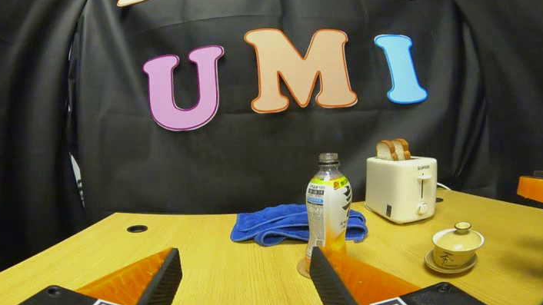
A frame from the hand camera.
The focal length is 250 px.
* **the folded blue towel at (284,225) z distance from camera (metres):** 0.45
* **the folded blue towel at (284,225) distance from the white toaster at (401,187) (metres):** 0.26
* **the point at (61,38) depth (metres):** 0.54
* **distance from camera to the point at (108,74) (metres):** 0.65
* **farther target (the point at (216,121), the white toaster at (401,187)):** point at (216,121)
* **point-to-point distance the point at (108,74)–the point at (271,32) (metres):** 0.56
